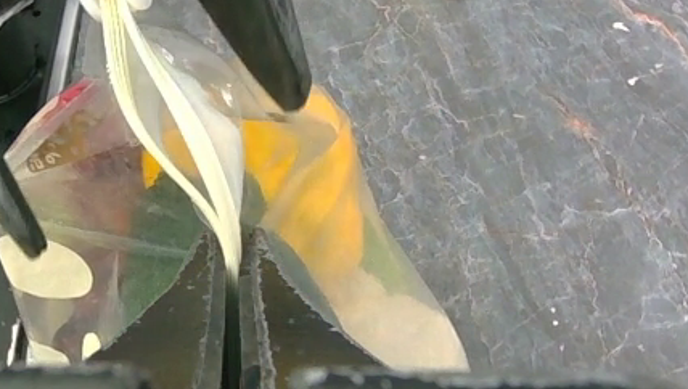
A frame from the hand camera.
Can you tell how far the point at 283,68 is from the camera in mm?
149 mm

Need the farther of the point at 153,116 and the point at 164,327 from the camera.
the point at 153,116

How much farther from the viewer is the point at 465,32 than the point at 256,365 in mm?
415 mm

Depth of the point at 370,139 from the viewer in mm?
446 mm

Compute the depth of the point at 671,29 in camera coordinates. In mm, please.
512 mm

